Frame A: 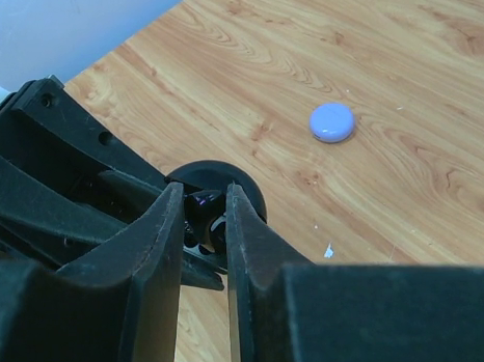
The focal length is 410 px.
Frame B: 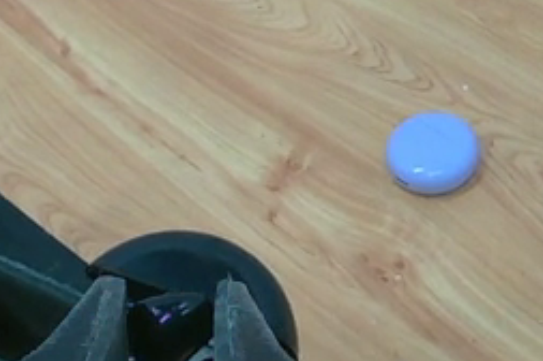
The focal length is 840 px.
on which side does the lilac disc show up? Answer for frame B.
right

